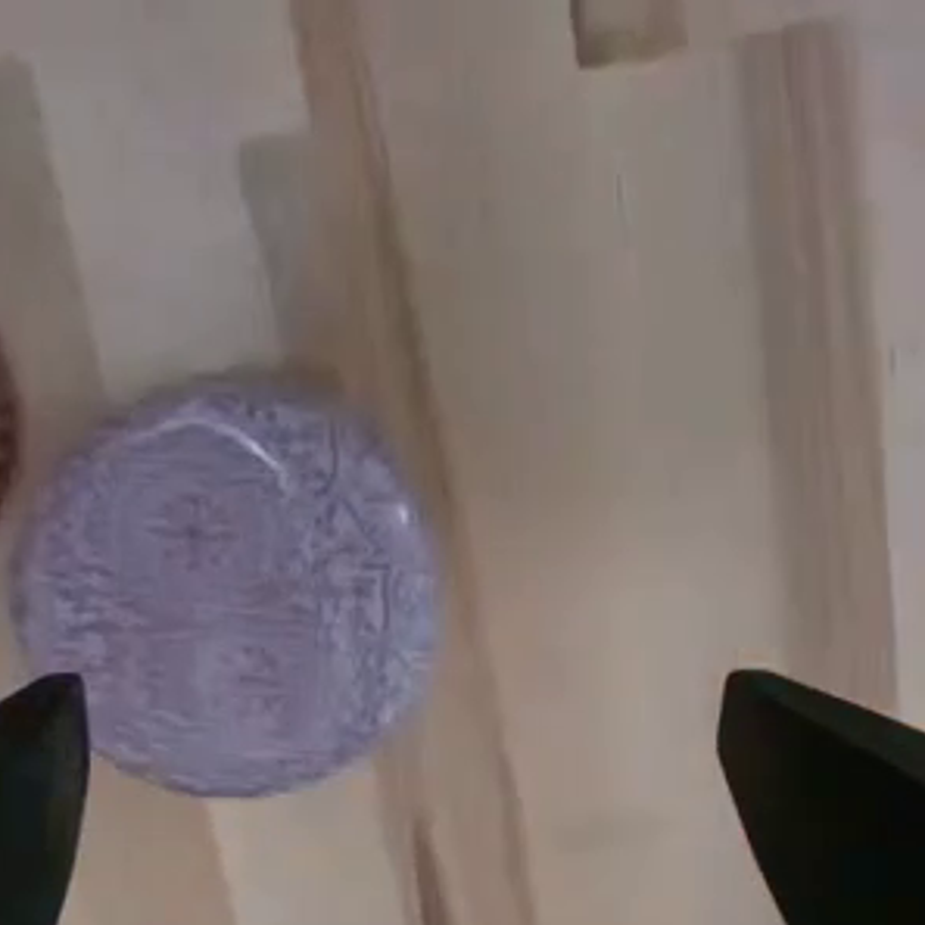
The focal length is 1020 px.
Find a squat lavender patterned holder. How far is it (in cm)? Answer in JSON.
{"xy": [225, 565], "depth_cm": 16.9}
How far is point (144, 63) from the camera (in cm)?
16.4
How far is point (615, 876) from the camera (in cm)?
19.7
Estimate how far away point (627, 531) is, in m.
0.18
